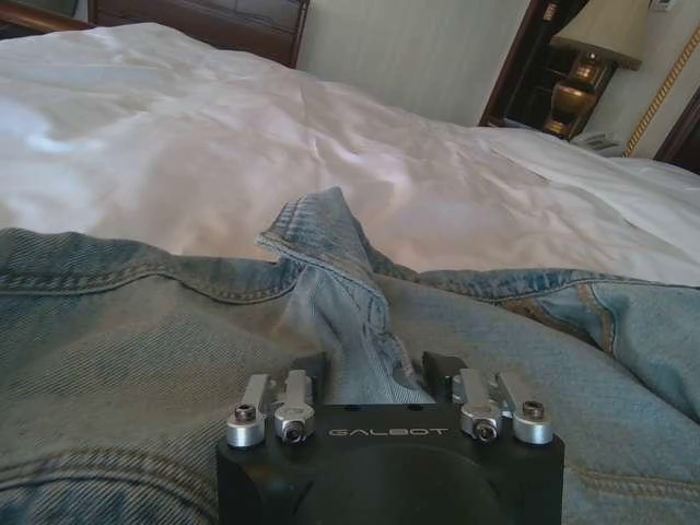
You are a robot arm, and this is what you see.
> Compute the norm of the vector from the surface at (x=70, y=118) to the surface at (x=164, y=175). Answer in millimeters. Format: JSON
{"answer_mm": 136}
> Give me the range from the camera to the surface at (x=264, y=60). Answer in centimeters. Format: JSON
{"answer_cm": 118.9}
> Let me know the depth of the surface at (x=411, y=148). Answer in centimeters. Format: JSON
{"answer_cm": 86.6}
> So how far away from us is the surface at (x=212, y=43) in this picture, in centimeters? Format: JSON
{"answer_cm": 249.7}
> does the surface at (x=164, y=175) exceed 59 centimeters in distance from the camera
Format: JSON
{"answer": false}
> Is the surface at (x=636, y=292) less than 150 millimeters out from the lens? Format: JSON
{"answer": false}
